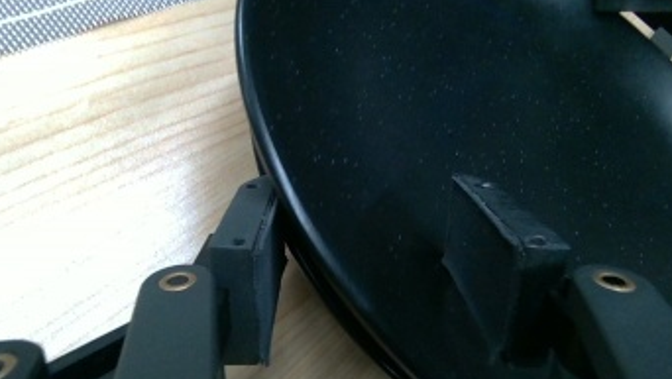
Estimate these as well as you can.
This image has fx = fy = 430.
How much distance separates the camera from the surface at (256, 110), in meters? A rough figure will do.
The camera is 0.09 m from the surface at (256, 110).

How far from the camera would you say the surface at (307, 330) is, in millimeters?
Roughly 128 mm.

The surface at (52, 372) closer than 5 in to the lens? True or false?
true

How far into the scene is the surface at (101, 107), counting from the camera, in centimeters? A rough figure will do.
It's about 14 cm away.

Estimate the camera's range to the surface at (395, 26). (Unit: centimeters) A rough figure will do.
I'd say 17 cm.

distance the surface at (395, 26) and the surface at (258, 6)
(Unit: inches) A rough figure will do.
My estimate is 3 in.

